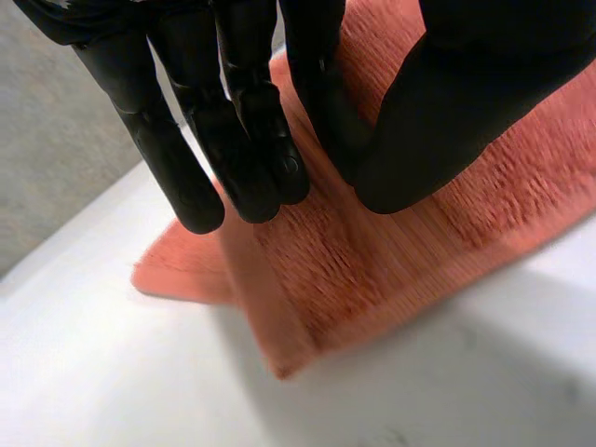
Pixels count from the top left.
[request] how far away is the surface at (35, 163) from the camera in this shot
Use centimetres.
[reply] 51.1 centimetres
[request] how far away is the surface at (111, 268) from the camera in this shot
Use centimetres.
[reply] 28.3 centimetres
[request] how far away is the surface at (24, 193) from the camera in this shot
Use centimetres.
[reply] 51.4 centimetres
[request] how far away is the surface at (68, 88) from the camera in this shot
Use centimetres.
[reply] 50.4 centimetres
